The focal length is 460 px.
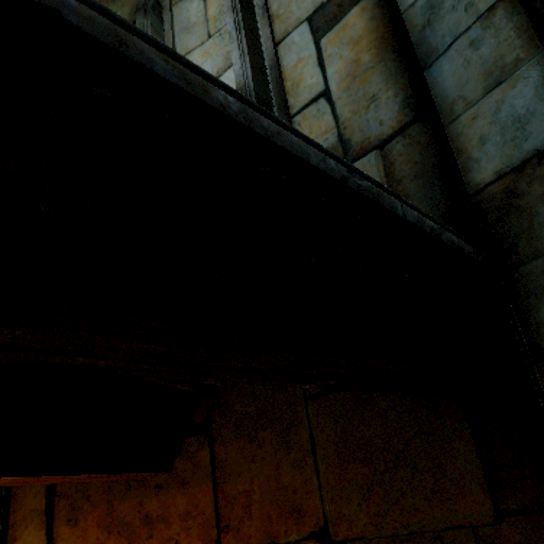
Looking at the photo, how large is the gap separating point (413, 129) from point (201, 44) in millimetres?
2327

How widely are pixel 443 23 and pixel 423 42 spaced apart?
0.39 feet

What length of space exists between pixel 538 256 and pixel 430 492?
41.3 inches

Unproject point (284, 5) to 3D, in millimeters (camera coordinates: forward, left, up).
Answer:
(3435, -113, 1901)

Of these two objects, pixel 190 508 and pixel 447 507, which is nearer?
pixel 447 507

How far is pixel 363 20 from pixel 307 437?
2415 mm

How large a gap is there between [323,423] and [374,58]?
204 centimetres

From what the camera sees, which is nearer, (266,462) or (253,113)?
(253,113)

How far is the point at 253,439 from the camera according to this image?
8.13ft

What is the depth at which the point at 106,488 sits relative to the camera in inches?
109

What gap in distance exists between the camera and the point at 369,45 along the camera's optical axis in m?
2.72

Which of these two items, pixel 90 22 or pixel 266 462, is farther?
pixel 266 462

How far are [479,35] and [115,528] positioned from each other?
123 inches

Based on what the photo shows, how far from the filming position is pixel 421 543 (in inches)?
71.1

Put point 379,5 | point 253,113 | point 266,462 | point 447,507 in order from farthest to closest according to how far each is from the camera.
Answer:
point 379,5 > point 266,462 > point 447,507 > point 253,113

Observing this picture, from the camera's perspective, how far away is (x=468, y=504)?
1.73 m

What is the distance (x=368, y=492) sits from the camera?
79.7 inches

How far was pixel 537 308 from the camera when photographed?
1.58m

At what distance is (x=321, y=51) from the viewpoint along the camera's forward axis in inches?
119

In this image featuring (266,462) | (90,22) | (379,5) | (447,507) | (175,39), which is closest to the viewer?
(90,22)

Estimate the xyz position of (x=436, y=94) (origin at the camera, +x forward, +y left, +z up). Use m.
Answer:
(2.13, -0.77, 0.81)

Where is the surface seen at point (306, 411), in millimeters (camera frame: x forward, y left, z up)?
(2350, -188, -728)

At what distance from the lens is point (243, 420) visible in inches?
100
